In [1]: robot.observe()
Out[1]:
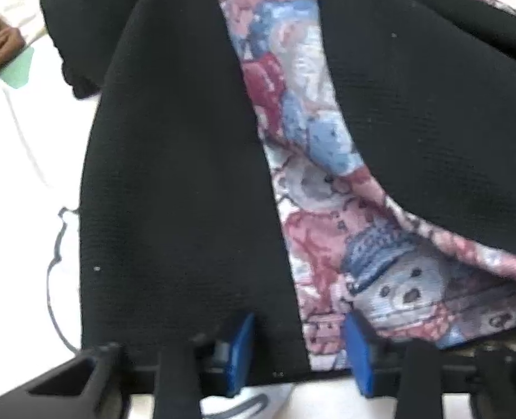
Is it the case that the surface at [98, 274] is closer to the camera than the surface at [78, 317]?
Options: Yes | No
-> Yes
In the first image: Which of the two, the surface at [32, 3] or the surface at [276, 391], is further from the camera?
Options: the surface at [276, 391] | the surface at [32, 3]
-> the surface at [32, 3]
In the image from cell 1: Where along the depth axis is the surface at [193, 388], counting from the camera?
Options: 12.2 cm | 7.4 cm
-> 7.4 cm
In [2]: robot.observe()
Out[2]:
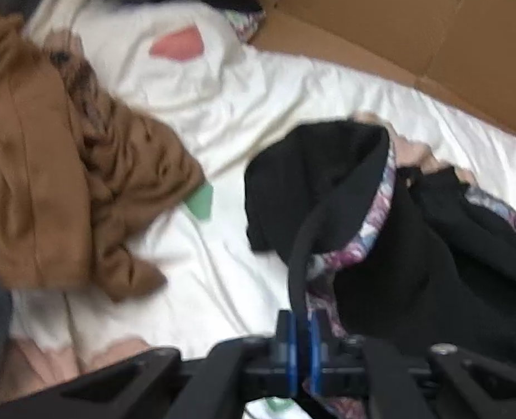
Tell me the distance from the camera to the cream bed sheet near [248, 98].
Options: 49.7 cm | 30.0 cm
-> 49.7 cm
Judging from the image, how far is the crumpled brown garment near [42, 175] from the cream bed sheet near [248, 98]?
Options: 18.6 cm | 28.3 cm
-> 28.3 cm
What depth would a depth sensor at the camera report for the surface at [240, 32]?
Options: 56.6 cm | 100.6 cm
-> 56.6 cm
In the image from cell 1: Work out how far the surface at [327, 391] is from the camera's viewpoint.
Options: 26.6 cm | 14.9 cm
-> 14.9 cm
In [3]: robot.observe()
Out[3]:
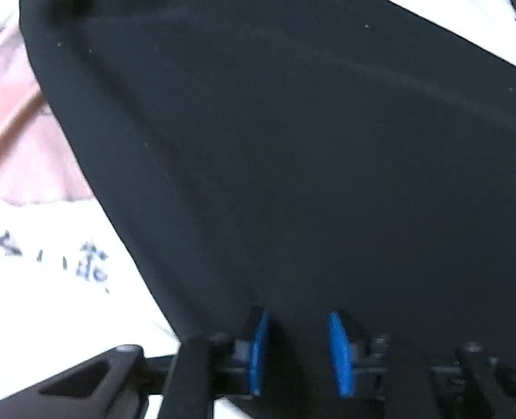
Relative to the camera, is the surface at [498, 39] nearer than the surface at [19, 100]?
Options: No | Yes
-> No
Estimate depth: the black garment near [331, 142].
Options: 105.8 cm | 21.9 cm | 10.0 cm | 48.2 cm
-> 21.9 cm
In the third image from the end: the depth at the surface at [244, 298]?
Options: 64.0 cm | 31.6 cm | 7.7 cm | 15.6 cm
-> 15.6 cm
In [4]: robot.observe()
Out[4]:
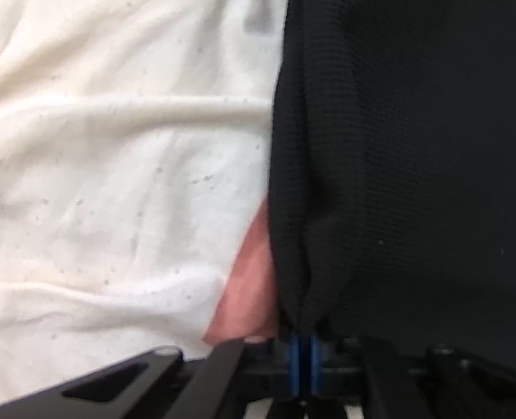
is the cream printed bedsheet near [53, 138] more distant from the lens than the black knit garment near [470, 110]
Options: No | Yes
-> No
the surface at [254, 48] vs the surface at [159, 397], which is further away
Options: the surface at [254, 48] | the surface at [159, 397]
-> the surface at [254, 48]
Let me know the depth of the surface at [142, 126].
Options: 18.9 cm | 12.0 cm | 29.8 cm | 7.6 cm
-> 12.0 cm
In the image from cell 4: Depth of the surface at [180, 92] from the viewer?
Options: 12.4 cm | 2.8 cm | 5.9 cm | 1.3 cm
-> 12.4 cm
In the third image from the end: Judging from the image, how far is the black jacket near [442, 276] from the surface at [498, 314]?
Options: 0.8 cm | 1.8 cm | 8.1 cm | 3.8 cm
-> 8.1 cm
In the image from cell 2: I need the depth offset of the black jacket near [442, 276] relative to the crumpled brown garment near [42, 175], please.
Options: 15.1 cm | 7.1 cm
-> 7.1 cm
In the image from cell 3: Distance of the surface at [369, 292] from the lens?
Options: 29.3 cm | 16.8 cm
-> 16.8 cm
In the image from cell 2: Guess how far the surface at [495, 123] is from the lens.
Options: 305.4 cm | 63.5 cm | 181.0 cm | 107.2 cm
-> 63.5 cm
